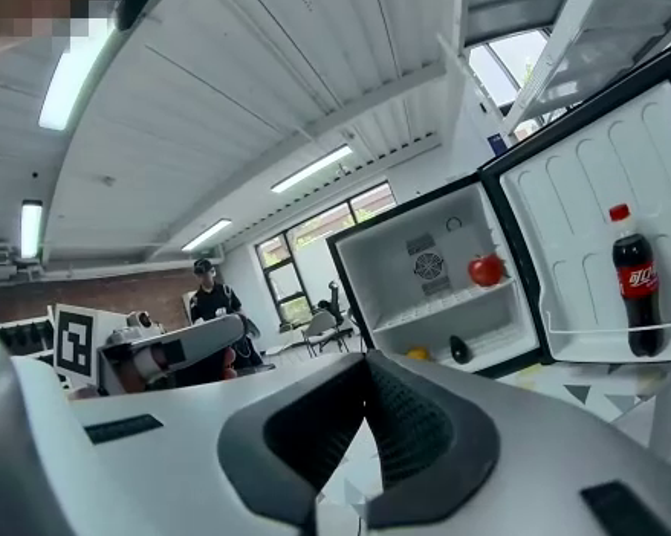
- Could you figure out which of the point at (170, 318) and the point at (520, 145) is farther away?
- The point at (170, 318).
- Could you figure out which of the point at (170, 184) and the point at (410, 411) is farther away?
- The point at (170, 184).
- Could you figure out which of the point at (552, 316) and the point at (282, 209) is farther away?
- The point at (282, 209).
- So how far away from us is the point at (395, 397) in this picture?
- 8.9 cm.
- From the point at (552, 316), how far is the point at (395, 397)?
- 43.3 cm.
